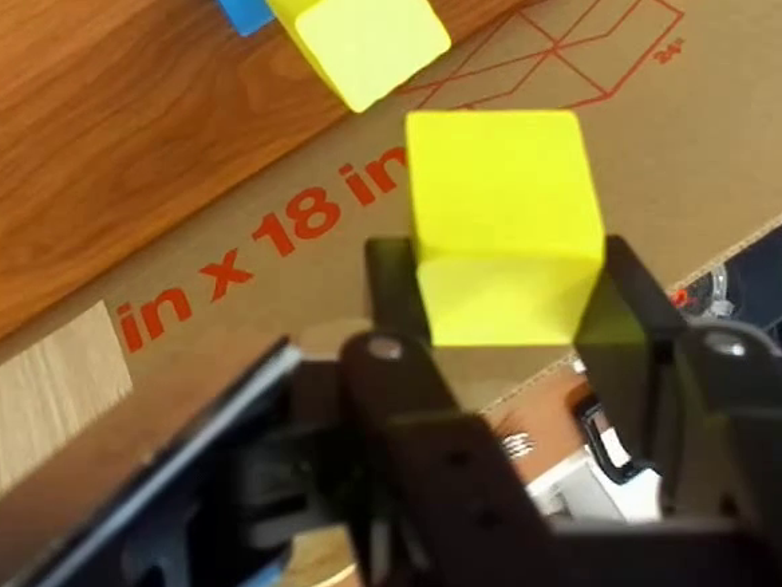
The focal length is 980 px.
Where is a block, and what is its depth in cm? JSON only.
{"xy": [501, 181], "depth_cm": 17.2}
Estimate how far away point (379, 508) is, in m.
0.106
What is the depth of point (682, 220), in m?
0.369
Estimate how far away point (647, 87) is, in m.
0.423
